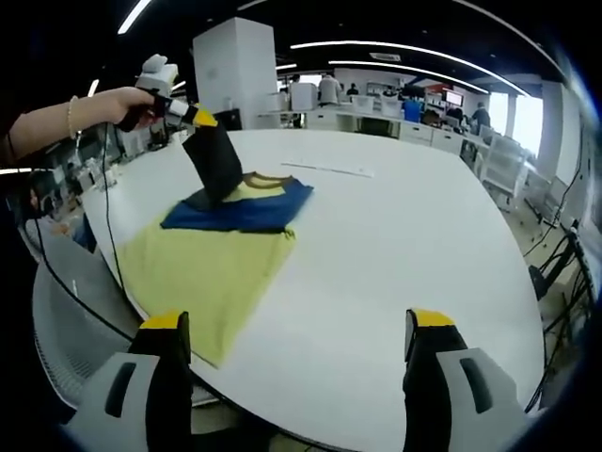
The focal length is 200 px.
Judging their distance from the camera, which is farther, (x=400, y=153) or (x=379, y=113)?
(x=379, y=113)

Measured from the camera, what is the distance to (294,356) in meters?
0.18

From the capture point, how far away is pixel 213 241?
1.118 ft

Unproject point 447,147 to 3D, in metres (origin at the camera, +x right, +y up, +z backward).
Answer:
(1.720, 0.910, -1.668)

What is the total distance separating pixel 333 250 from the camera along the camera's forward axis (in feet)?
1.02

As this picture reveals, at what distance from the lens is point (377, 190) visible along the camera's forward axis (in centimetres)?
45.7

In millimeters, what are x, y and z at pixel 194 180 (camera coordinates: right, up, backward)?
(-348, 157, -599)

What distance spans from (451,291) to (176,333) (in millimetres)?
319

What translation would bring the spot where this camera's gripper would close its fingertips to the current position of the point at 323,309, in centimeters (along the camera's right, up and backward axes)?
(2.0, -4.6, -10.0)

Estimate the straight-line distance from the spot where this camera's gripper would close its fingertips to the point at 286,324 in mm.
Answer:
108

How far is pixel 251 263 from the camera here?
0.969 feet

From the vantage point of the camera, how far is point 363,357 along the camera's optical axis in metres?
0.17

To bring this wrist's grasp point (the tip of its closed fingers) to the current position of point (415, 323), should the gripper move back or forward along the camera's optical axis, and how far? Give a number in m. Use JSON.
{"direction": "back", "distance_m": 0.046}

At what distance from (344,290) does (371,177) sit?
381mm

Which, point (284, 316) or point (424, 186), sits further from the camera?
point (424, 186)

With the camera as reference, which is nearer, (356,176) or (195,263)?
(195,263)

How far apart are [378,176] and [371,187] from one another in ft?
0.28

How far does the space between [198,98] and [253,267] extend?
147.27 inches

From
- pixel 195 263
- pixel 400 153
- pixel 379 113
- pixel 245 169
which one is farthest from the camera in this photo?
pixel 379 113

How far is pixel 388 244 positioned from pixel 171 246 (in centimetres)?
39.9

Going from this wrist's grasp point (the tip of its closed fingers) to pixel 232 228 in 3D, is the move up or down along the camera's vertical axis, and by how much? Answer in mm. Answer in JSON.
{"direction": "up", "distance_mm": 52}

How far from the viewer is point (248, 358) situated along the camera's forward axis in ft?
0.59

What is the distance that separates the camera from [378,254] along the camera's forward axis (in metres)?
0.29

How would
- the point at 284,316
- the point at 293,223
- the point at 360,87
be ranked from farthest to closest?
the point at 360,87 > the point at 293,223 > the point at 284,316

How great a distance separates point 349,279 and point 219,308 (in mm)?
179

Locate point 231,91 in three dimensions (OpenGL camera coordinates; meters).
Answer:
(-0.994, 2.057, -2.413)

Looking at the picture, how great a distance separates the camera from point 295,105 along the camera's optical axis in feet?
7.51
